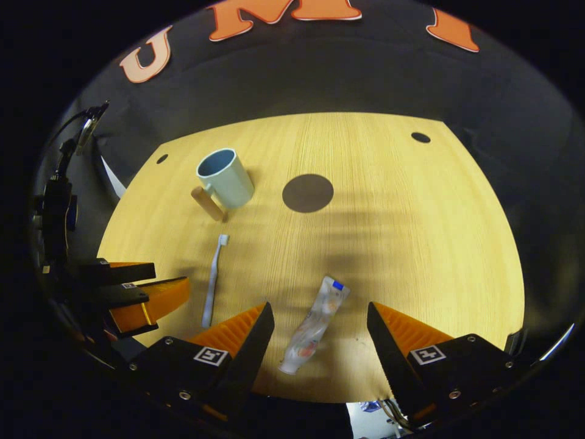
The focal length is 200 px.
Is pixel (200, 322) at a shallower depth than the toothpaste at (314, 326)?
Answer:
no
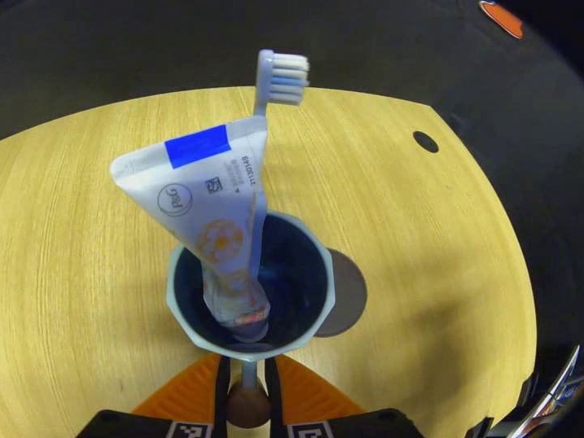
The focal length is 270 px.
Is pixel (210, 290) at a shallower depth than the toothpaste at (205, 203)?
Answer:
no
